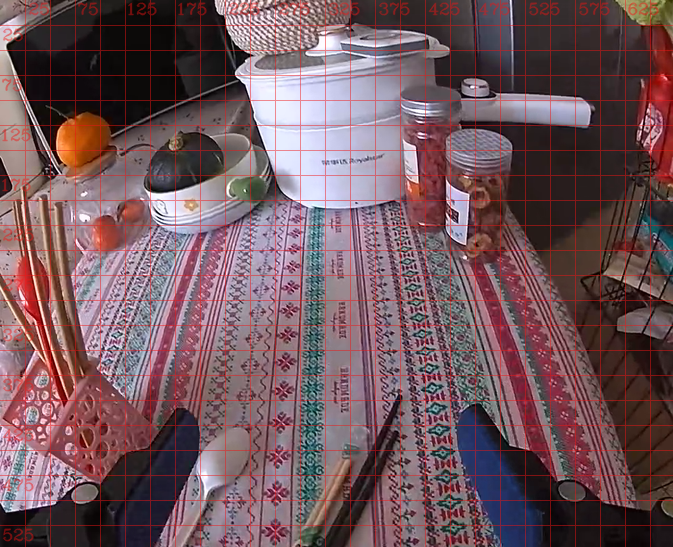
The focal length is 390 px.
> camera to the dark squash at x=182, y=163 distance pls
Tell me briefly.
I'd estimate 43.1 centimetres.
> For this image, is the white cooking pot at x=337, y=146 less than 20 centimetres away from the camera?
No.
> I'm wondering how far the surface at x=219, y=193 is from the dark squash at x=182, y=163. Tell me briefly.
6.3 centimetres or so.
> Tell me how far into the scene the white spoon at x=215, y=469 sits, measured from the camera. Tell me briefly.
About 23.9 centimetres from the camera.
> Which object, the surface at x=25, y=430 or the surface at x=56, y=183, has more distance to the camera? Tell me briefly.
The surface at x=56, y=183, I'd say.
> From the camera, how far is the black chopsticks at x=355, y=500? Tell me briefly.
22.2 centimetres from the camera.
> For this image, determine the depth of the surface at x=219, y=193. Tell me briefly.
Looks like 43.5 centimetres.
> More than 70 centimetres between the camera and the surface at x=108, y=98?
No.
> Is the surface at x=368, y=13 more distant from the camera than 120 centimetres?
No.
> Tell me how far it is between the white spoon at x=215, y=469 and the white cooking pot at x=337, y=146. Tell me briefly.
Best guess: 31.6 centimetres.
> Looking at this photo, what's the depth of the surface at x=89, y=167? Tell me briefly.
That's 43.1 centimetres.
